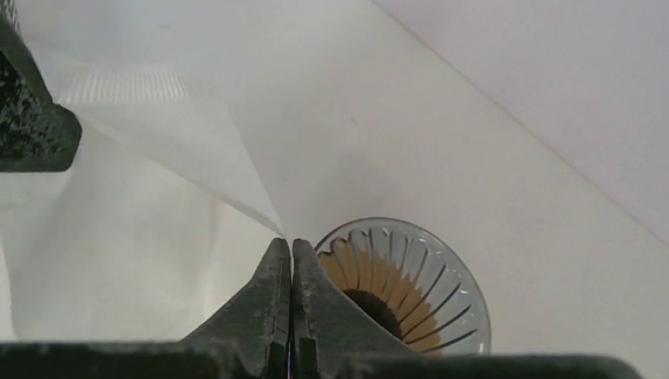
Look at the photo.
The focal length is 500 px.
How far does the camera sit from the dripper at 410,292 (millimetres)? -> 310 millimetres
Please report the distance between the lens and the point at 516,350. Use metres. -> 0.476 metres
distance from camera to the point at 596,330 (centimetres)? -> 51.9 centimetres
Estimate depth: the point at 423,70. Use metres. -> 0.618 metres
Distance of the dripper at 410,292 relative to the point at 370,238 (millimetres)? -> 46 millimetres
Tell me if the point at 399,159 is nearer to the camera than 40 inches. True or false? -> true
